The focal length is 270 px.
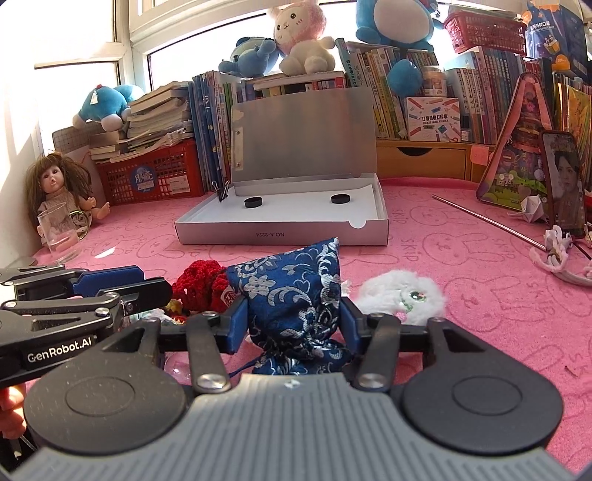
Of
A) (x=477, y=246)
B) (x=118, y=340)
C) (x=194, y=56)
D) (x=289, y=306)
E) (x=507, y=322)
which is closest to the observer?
(x=118, y=340)

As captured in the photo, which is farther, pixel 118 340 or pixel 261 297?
pixel 261 297

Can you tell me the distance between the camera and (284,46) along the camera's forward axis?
572mm

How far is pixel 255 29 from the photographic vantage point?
647 millimetres

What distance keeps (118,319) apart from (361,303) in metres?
0.15

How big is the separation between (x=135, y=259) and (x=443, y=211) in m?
0.48

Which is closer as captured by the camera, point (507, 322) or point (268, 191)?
point (507, 322)

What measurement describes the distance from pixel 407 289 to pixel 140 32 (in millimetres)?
1085

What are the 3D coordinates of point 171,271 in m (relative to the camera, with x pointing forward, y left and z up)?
(0.321, 0.153, -0.046)

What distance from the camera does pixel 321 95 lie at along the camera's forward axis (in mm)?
510

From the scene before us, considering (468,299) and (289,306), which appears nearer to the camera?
(289,306)

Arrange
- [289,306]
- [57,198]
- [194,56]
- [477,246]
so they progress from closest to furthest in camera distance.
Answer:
[289,306]
[477,246]
[57,198]
[194,56]

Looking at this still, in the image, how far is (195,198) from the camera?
2.041ft

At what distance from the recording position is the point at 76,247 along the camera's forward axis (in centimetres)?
40.8

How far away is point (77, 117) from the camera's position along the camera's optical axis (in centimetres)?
56.0

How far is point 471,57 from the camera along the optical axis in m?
0.40

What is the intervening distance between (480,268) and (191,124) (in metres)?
0.62

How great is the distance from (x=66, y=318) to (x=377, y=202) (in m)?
0.41

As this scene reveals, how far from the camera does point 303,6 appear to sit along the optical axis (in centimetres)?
49.9

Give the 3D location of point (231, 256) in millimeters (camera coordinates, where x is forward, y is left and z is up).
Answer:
(340, 77, -27)

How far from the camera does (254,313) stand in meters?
0.13

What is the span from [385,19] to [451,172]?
371 millimetres

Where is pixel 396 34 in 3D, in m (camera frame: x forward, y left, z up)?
(0.464, -0.232, 0.448)
